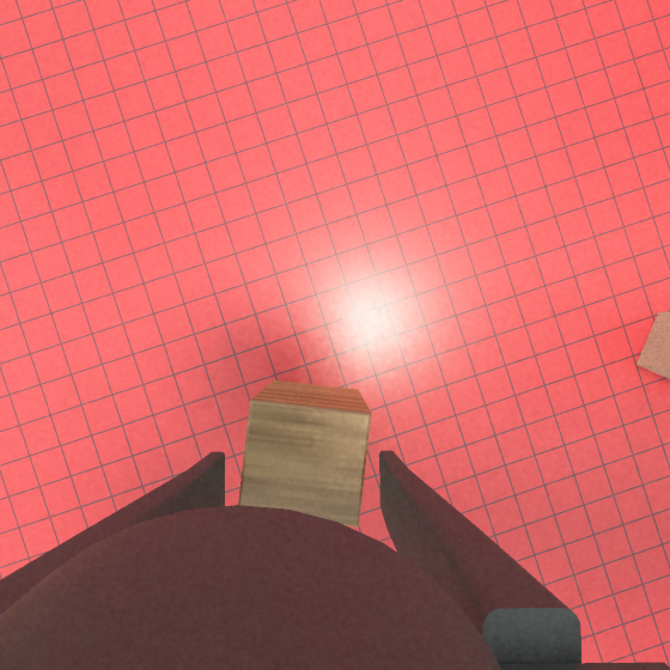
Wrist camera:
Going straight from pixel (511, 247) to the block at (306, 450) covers 142 mm.
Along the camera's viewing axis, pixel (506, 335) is 198 mm out.
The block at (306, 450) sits 134 mm from the camera.
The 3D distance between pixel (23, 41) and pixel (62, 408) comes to 179 mm.
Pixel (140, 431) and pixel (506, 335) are 185 mm apart.
